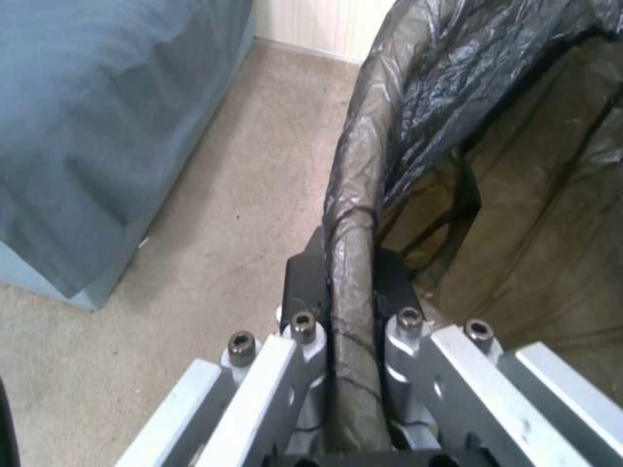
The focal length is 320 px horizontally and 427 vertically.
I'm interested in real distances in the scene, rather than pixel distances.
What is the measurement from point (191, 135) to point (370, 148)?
1.698 ft

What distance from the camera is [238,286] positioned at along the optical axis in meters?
0.580

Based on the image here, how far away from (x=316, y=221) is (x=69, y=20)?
1.474 ft

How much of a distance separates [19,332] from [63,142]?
1.089 ft

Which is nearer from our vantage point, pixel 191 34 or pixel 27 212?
pixel 27 212

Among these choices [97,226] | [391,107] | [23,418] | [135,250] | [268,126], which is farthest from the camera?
[268,126]

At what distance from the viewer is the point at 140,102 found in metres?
0.422

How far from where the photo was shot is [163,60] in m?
0.454

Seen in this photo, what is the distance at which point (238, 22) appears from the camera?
71.6cm

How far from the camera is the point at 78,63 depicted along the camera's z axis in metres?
0.353

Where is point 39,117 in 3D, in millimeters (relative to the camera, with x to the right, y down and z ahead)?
(-267, -93, 313)

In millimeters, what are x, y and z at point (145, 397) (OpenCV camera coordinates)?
(-247, 176, 478)

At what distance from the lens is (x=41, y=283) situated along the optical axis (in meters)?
0.498

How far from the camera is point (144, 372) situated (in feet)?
1.628

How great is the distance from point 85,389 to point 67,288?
0.521ft

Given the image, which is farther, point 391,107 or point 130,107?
point 130,107

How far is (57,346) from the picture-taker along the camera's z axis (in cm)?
50.5

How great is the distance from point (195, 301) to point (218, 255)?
0.081 m

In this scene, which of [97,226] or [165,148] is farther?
[165,148]

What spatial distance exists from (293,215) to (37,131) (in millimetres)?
428

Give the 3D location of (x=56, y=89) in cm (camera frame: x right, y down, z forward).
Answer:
(-26.5, -11.9, 33.0)

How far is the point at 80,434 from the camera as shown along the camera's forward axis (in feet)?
1.473

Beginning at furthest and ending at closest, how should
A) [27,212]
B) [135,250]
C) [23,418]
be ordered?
[135,250] > [23,418] > [27,212]
